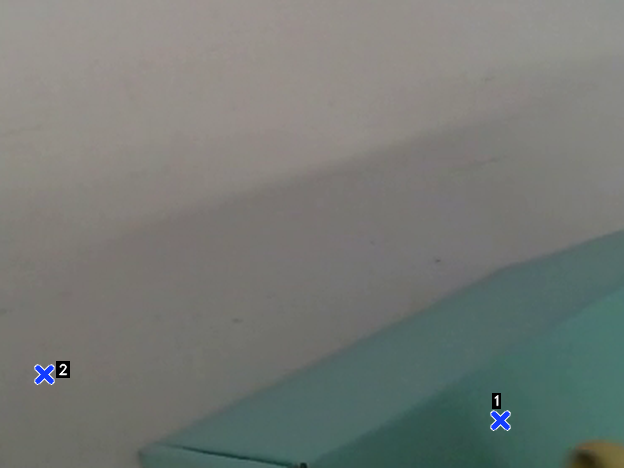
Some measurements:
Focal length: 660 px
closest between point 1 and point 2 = Point 1.
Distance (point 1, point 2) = 12.3 cm.
